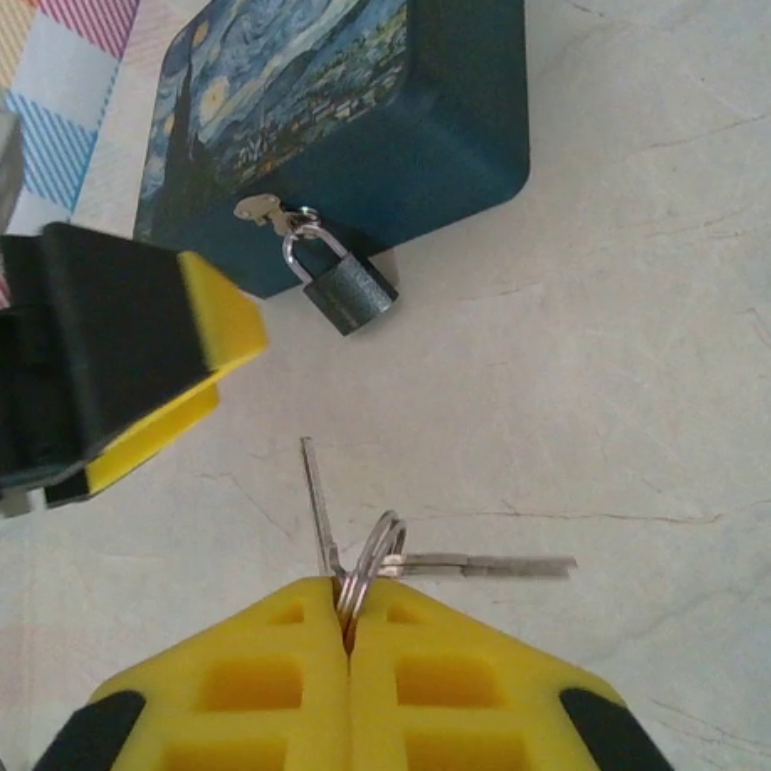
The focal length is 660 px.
Question: The padlock at 351,293 — real length?
Answer: Roughly 5 cm.

Question: What's the distance from my viewpoint to the blue swirl-painted box at 355,91?
Answer: Roughly 21 cm.

Question: In three-dimensional space, how far apart are the blue swirl-painted box at 355,91 and the padlock at 351,293?
Answer: Roughly 8 cm.

